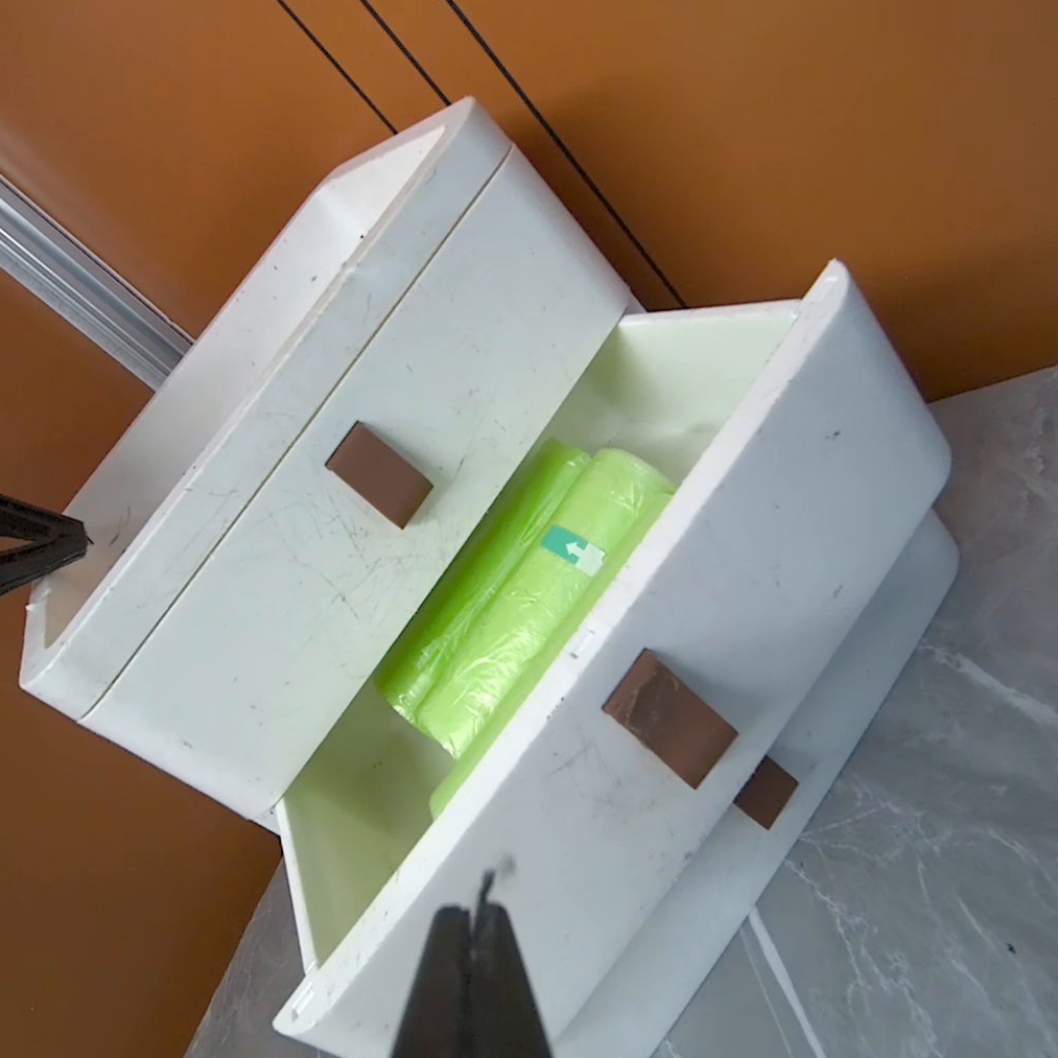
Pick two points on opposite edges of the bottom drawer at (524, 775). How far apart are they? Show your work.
Physical size ≈ 25.6 cm
Opposite edges: (329, 1051), (862, 300)
Apparent size = √((862 - 329)² + (1051 - 300)²) = 921 px
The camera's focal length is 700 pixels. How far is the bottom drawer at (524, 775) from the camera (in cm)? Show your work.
Depth = focal length × physical size / apparent size = 700 × 25.6 / 921 = 19.5 cm
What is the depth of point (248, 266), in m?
0.53
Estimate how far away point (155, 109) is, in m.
0.45
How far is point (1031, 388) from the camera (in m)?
0.32
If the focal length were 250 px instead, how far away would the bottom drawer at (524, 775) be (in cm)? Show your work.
Depth = focal length × physical size / apparent size = 250 × 25.6 / 921 = 6.9 cm
